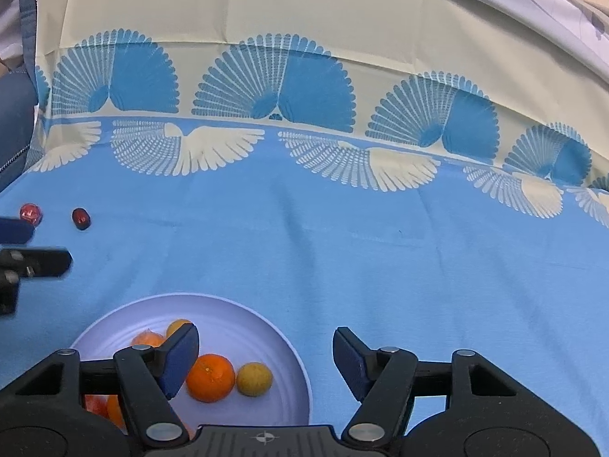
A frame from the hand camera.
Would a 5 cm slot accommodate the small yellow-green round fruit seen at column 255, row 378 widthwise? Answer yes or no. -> yes
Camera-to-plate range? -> 28.4 cm
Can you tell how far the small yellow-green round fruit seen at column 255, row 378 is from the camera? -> 24.0 cm
